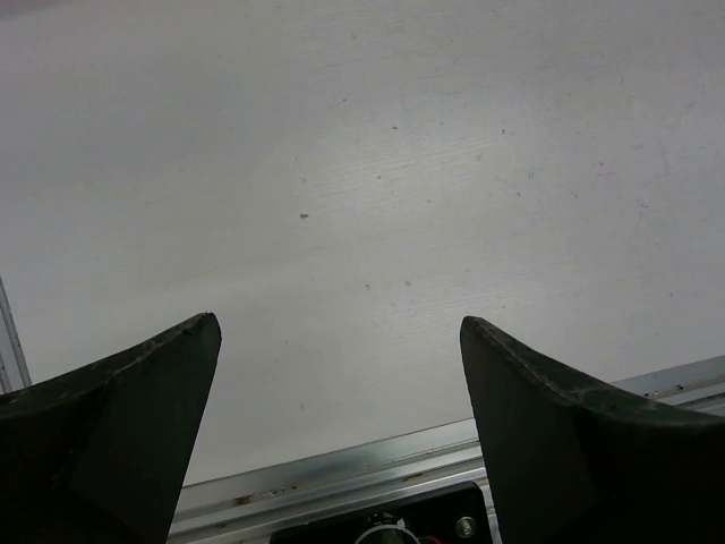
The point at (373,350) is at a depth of 38.9 centimeters.
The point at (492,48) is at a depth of 37.4 centimeters.
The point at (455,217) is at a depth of 38.4 centimeters.
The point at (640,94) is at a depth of 38.9 centimeters.
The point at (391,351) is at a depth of 39.0 centimeters.
